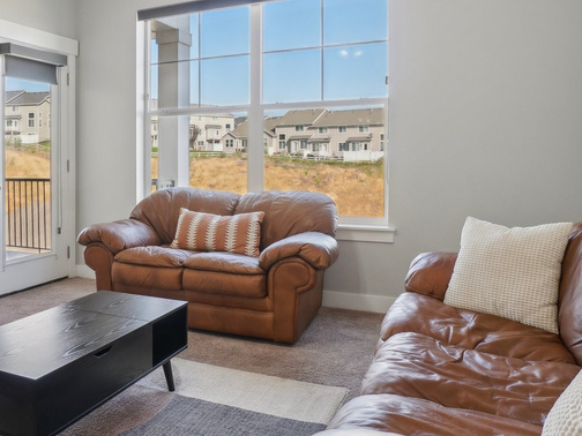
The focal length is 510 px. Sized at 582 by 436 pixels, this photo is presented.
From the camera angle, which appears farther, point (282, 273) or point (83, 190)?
point (83, 190)

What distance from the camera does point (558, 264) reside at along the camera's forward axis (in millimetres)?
2385

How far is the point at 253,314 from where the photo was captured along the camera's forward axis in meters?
3.21

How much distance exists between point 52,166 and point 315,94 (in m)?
2.50

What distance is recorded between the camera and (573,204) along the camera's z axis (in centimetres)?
363

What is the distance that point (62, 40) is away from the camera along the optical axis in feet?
14.5

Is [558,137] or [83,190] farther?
[83,190]

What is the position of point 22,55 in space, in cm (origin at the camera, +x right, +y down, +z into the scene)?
(-229, -138, 396)

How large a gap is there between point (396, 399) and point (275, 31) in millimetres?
3372

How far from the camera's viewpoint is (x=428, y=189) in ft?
12.7

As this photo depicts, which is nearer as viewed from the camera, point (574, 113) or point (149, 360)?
point (149, 360)

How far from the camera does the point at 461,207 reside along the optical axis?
382 cm

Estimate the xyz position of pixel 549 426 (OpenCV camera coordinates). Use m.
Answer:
(0.46, 0.37, 1.05)

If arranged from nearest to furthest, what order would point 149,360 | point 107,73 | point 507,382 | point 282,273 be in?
point 507,382 < point 149,360 < point 282,273 < point 107,73

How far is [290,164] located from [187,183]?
1.05 m

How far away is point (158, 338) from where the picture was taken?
2.39 m

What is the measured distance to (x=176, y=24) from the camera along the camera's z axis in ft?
14.8

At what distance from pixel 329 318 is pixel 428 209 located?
106 cm

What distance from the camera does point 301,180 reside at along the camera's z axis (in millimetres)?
4237

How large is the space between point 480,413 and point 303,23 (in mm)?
3342

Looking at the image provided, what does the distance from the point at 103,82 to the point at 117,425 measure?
3.43m

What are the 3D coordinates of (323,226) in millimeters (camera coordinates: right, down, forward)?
(205, 49, 3671)

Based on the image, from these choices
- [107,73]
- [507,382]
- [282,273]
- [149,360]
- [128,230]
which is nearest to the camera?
[507,382]
